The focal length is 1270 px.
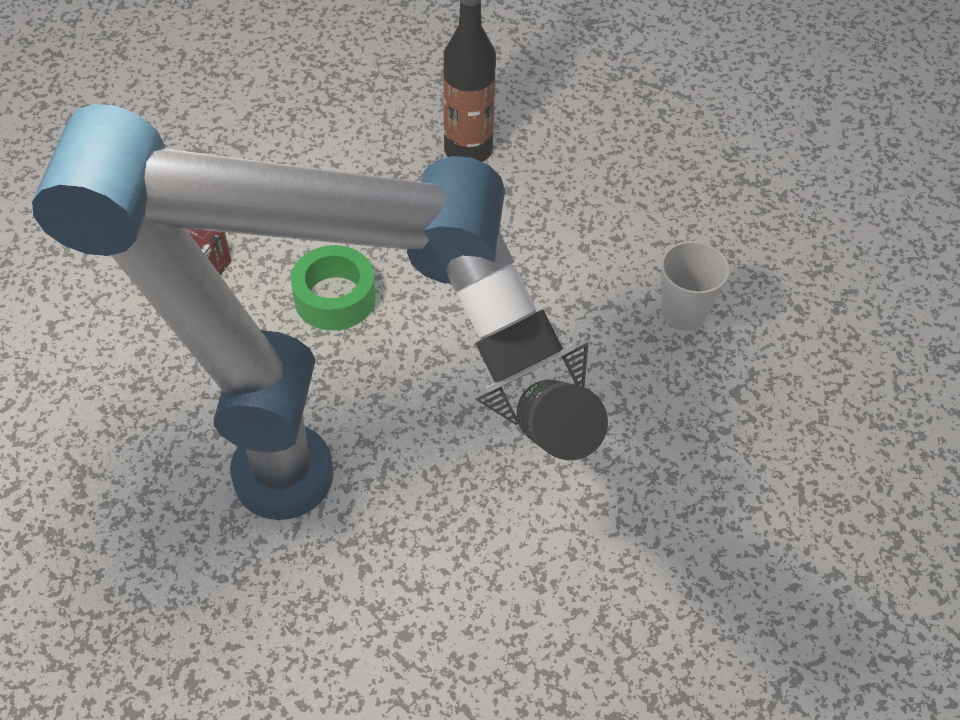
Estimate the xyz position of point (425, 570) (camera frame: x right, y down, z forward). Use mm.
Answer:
(-67, 257, 1546)

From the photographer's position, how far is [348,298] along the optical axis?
5.675 feet

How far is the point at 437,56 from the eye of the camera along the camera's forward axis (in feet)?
6.86

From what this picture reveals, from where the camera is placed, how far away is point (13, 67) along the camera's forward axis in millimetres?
2058

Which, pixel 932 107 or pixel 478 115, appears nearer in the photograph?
pixel 478 115

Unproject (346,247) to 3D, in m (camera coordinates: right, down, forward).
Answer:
(-0.188, -0.158, 1.783)

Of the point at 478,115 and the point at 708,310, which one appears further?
the point at 478,115

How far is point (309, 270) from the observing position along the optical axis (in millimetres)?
1768

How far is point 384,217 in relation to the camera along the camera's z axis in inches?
52.02

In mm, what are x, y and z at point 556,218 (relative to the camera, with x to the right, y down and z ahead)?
(114, -211, 1887)

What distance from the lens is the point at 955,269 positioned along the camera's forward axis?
184.2 centimetres

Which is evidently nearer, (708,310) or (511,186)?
(708,310)

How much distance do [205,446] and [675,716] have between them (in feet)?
2.23

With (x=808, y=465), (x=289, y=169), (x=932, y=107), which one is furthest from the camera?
(x=932, y=107)

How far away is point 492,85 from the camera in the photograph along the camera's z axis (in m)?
1.84

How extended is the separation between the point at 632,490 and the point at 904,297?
522 millimetres

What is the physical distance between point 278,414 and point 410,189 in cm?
28.8

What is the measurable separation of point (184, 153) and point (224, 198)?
58mm

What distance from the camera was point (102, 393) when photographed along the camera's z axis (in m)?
1.69

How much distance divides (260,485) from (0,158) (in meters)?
0.75

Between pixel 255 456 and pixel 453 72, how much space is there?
0.64 metres

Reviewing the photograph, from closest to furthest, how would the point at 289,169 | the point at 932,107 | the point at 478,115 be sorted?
the point at 289,169, the point at 478,115, the point at 932,107

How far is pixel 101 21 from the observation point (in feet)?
6.98
